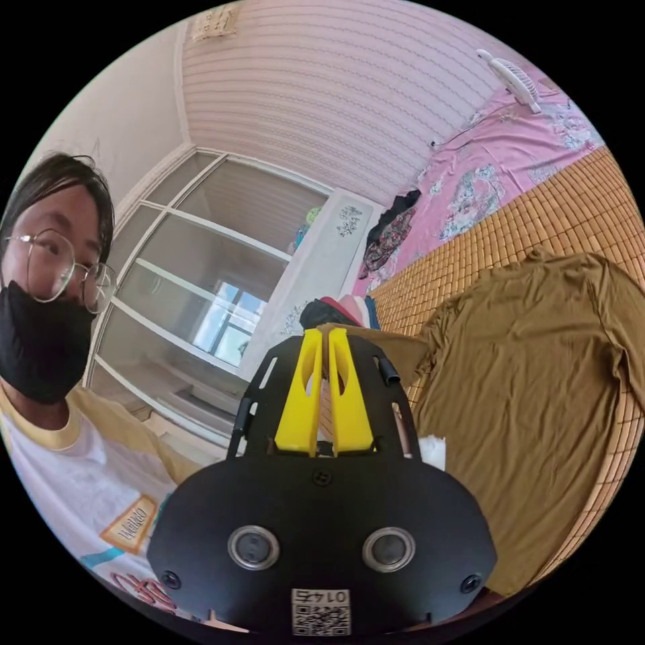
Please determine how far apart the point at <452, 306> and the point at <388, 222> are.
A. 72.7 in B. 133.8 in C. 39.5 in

C. 39.5 in

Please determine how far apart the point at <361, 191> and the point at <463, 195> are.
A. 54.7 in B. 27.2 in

A. 54.7 in

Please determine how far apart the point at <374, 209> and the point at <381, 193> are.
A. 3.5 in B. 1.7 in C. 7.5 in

C. 7.5 in

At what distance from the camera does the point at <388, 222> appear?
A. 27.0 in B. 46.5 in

B. 46.5 in

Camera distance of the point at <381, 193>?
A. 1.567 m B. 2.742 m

A. 1.567 m

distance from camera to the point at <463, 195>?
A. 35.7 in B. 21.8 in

B. 21.8 in

